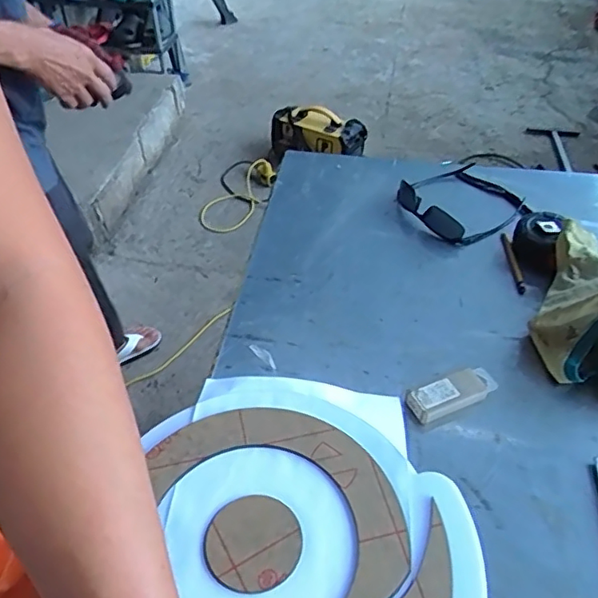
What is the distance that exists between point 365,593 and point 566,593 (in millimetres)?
187

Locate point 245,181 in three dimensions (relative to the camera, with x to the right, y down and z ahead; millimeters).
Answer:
(-205, -454, 2204)

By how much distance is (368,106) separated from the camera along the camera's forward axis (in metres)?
2.614

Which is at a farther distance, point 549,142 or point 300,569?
point 549,142

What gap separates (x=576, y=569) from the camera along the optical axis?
488 millimetres

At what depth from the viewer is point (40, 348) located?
0.260m

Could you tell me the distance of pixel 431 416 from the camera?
0.578 m

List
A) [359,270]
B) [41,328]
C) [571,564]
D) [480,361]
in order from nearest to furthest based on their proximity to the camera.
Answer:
[41,328]
[571,564]
[480,361]
[359,270]

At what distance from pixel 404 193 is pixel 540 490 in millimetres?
461

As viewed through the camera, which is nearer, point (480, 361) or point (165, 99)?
point (480, 361)

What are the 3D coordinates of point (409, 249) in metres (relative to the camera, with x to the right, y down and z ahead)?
(0.152, -0.069, 0.788)

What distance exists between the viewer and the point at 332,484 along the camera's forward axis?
1.540 feet

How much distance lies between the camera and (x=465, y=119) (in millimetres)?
2681

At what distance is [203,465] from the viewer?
18.98 inches

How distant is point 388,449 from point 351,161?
0.569 metres

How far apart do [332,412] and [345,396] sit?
0.095 feet

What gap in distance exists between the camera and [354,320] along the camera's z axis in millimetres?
684

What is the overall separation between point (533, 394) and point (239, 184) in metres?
1.747

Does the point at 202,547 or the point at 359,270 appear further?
the point at 359,270

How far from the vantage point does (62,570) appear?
0.261m

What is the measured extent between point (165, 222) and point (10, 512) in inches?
74.92

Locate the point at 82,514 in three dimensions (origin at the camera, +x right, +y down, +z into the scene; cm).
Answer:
(-9.9, 9.8, 26.1)

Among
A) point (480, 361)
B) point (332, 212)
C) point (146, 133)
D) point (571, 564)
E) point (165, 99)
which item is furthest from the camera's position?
point (165, 99)
